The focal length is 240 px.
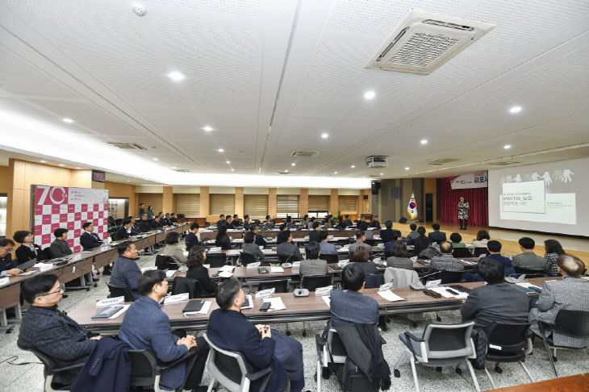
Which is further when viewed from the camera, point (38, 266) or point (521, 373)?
point (38, 266)

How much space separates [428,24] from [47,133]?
7604mm

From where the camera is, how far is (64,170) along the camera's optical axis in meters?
7.66

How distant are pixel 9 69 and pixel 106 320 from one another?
3.01 metres

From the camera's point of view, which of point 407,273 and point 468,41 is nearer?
point 468,41

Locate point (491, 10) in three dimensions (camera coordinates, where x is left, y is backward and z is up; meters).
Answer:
(-1.53, -1.89, 1.44)

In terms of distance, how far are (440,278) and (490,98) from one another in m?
2.72

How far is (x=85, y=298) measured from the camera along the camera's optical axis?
4633 millimetres

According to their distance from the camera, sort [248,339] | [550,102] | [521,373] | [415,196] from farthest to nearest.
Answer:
1. [415,196]
2. [550,102]
3. [521,373]
4. [248,339]

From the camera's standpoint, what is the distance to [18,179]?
6152 mm

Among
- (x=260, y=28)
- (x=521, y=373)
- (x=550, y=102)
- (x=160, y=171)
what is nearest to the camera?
(x=260, y=28)

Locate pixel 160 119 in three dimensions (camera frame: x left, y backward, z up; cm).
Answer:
(250, -455, 142)

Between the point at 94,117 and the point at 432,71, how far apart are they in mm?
5453

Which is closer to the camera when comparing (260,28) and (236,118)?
(260,28)

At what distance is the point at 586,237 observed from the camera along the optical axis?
7.94 m

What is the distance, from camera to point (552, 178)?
8680mm

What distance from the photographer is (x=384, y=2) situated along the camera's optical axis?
5.89 ft

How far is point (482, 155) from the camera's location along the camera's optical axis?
792 cm

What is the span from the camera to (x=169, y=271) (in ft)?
12.5

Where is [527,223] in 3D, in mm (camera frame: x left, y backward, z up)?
(-9260, -9711, -1075)

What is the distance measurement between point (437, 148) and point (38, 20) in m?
7.97

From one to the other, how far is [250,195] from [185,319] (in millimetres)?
15138

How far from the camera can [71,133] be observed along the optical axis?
5652 millimetres
